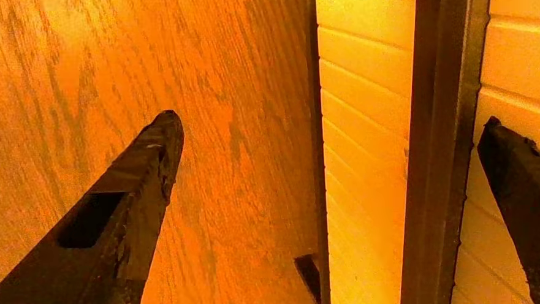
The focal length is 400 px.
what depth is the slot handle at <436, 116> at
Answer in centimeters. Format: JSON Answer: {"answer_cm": 13}
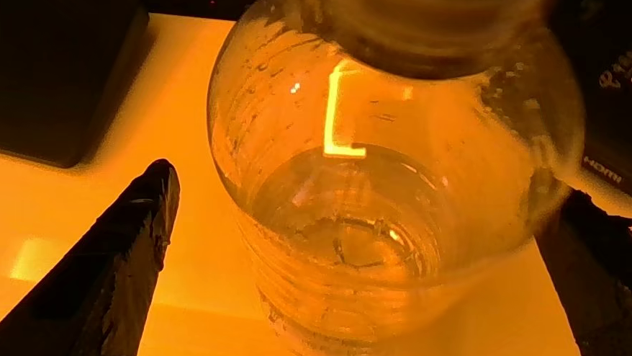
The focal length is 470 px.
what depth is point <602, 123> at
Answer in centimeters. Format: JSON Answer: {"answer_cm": 21}
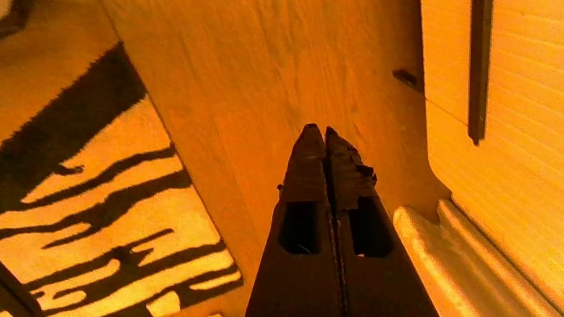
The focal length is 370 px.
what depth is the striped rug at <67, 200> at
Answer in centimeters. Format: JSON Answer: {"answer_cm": 66}
